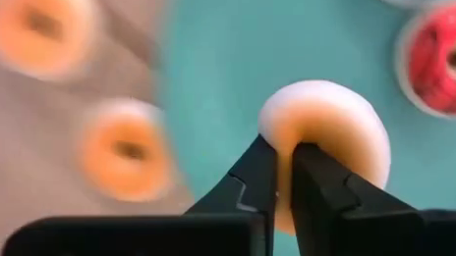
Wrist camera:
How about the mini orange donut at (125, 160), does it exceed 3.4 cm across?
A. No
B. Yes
B. Yes
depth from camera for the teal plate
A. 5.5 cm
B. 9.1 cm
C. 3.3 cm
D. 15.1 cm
D. 15.1 cm
